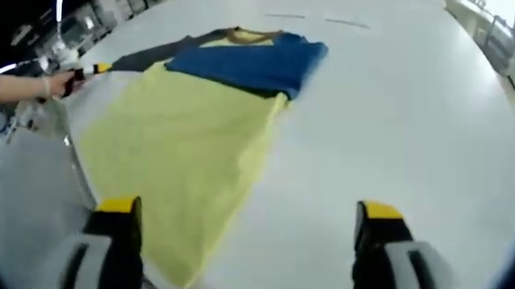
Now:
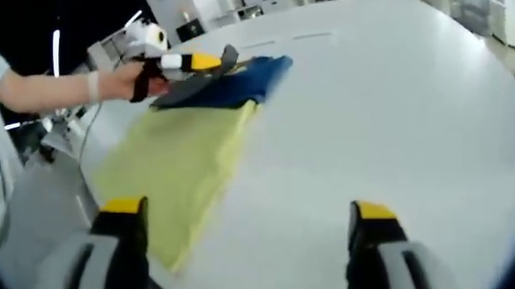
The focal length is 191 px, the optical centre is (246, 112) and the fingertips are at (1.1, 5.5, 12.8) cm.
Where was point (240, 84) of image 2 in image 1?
[273, 69]
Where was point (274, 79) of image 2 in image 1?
[310, 68]
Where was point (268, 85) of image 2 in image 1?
[304, 75]
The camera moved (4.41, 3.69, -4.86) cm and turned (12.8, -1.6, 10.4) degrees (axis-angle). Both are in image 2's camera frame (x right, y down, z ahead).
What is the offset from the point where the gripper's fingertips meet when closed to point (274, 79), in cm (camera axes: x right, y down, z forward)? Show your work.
In image 1: (310, 68)
Lens distortion: small
With the camera's turn undone = (310, 68) rotated by (-12.8, 1.6, -10.4) degrees = (309, 100)
Shift in x = 309 - 274 = 35 px
Pixels from centre = 309 - 246 = 63 px
Depth = (focal length * move right - pixels from centre * move ahead) / shift = (191 * 4.41 - 63 * (-4.86)) / 35 = (842.31 - (-306.18)) / 35 = 1148.49 / 35 = 32.8 cm
Right of the camera = (x - centre x) * depth / focal length = (274 - 246) * 32.8 / 191 = 4.8 cm
Down from the camera = (y - centre y) * depth / focal length = (79 - 112) * 32.8 / 191 = -5.7 cm
From the fingertips = (right, down, depth) - fingertips = (4.8, -5.7, 32.8) - (1.1, 5.5, 12.8) = (3.7, -11.2, 20.0) cm
Would the fingertips close on that exact spot? no
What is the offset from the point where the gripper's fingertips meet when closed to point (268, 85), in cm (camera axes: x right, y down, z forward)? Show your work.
In image 1: (304, 75)
Lens distortion: small
With the camera's turn undone = (304, 75) rotated by (-12.8, 1.6, -10.4) degrees = (305, 108)
Shift in x = 305 - 268 = 37 px
Pixels from centre = 305 - 246 = 59 px
Depth = (focal length * move right - pixels from centre * move ahead) / shift = (191 * 4.41 - 59 * (-4.86)) / 37 = (842.31 - (-286.74)) / 37 = 1129.05 / 37 = 30.5 cm
Right of the camera: about 3.7 cm
Down from the camera: about -4.3 cm
From the fingertips = (right, down, depth) - fingertips = (3.7, -4.3, 30.5) - (1.1, 5.5, 12.8) = (2.6, -9.8, 17.7) cm
Would the fingertips close on that exact spot? no
